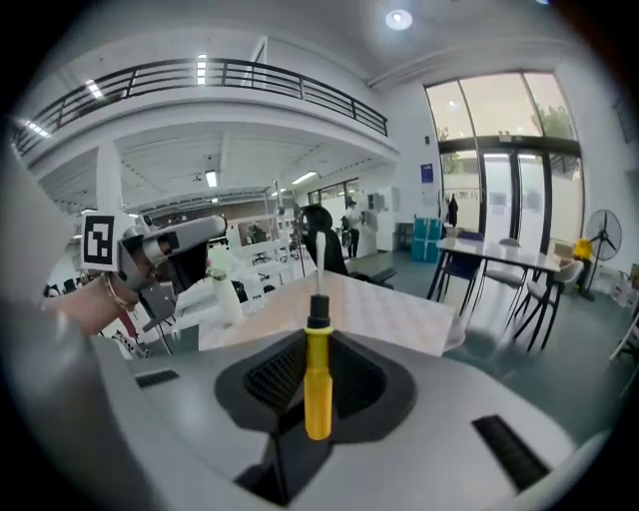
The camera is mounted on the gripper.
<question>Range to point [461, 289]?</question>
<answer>6.2 feet</answer>
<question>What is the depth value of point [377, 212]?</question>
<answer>12.7 feet</answer>
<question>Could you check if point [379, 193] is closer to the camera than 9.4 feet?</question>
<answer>no</answer>
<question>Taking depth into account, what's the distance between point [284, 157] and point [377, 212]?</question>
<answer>9.1 feet</answer>
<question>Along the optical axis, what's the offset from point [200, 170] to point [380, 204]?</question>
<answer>3.8 feet</answer>
